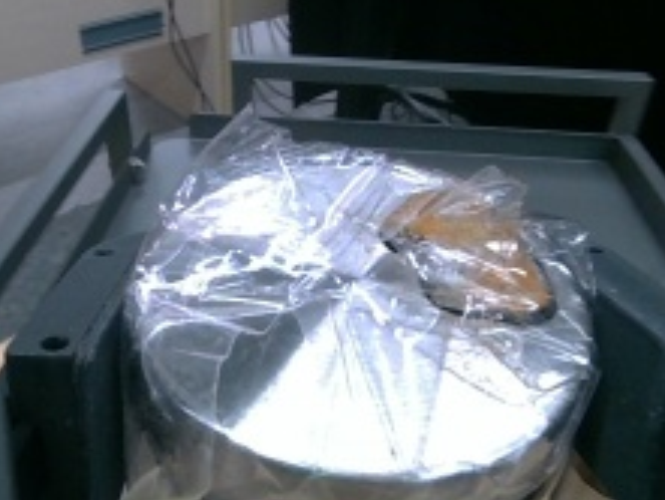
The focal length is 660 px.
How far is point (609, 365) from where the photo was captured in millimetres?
84

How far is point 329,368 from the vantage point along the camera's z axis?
72 mm

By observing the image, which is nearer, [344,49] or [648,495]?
[648,495]

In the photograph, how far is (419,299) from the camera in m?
0.08

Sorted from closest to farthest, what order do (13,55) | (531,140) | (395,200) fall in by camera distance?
(395,200), (531,140), (13,55)

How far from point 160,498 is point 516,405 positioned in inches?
1.66

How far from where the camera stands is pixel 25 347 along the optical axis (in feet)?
0.23

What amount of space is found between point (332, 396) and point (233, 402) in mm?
11

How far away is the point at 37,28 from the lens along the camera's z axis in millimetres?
1363

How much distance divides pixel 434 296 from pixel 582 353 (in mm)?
18

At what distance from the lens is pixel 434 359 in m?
0.07

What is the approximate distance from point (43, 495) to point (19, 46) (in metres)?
1.51

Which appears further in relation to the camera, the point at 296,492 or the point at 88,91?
the point at 88,91

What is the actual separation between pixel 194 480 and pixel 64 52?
1.56 metres

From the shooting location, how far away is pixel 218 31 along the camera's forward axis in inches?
65.72

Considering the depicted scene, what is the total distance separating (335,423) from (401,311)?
0.02 m

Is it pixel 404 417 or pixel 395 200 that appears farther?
pixel 395 200

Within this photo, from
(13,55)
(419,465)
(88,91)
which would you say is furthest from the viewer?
(88,91)

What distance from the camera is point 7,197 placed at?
162.8 centimetres

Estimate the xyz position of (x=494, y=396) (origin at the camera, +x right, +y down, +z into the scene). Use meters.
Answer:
(0.017, 0.016, 0.072)

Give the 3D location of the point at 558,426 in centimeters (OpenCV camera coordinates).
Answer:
(2.4, 1.9, 7.2)

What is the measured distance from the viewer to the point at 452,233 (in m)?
0.09

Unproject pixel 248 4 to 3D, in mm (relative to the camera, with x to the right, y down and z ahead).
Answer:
(-219, -636, 1668)
